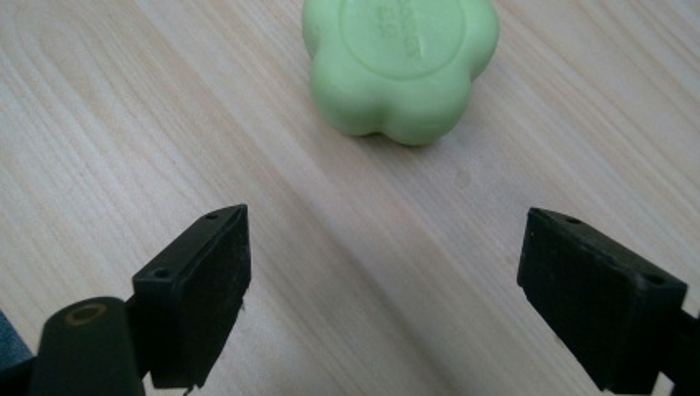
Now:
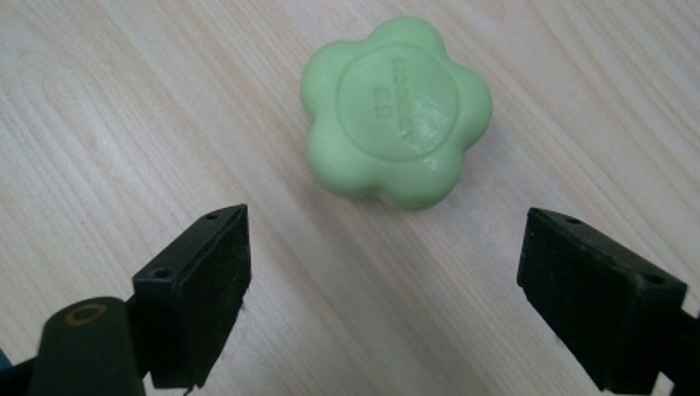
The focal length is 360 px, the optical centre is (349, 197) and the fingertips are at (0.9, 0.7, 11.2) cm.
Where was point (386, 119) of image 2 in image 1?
[391, 38]
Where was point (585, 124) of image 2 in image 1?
[592, 60]
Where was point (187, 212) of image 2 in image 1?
[197, 168]
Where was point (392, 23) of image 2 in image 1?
out of view
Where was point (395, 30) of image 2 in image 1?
out of view
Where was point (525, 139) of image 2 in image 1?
[532, 77]
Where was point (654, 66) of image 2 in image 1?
[660, 1]
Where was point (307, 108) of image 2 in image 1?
[310, 36]
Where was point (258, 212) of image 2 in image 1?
[263, 159]
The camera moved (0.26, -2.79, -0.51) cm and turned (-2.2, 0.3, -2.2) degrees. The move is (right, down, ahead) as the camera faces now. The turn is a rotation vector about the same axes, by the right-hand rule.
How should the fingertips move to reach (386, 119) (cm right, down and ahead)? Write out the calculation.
In image 1: (391, 38)
Lens distortion: small
Without the rotation = (391, 38) rotated by (2.2, -0.3, 2.2) degrees = (396, 23)
Shift in y = 23 − 119 = -96 px
Pixels from centre = 23 − 197 = -174 px
Depth = (focal length × move down − pixels from centre × move ahead) ÷ shift = (360 × (-2.79) − (-174) × (-0.51)) ÷ (-96) = (-1004.4 − 88.74) ÷ (-96) = -1093.14 ÷ (-96) = 11.4 cm
Right of the camera = (x − centre x) × depth ÷ focal length = (386 − 349) × 11.4 ÷ 360 = 1.2 cm
Down from the camera = (y − centre y) × depth ÷ focal length = (119 − 197) × 11.4 ÷ 360 = -2.5 cm
Offset = (right, down, depth) − fingertips = (1.2, -2.5, 11.4) − (0.9, 0.7, 11.2) = (0.3, -3.2, 0.2) cm
Between the fingers? no
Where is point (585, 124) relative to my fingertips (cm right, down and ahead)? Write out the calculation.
In image 1: (592, 60)
Lens distortion: small
Without the rotation = (592, 60) rotated by (2.2, -0.3, 2.2) degrees = (598, 54)
Shift in y = 54 − 124 = -70 px
Pixels from centre = 54 − 197 = -143 px
Depth = (focal length × move down − pixels from centre × move ahead) ÷ shift = (360 × (-2.79) − (-143) × (-0.51)) ÷ (-70) = (-1004.4 − 72.93) ÷ (-70) = -1077.33 ÷ (-70) = 15.4 cm
Right of the camera = (x − centre x) × depth ÷ focal length = (585 − 349) × 15.4 ÷ 360 = 10.1 cm
Down from the camera = (y − centre y) × depth ÷ focal length = (124 − 197) × 15.4 ÷ 360 = -3.1 cm
Offset = (right, down, depth) − fingertips = (10.1, -3.1, 15.4) − (0.9, 0.7, 11.2) = (9.2, -3.8, 4.2) cm
Between the fingers? no
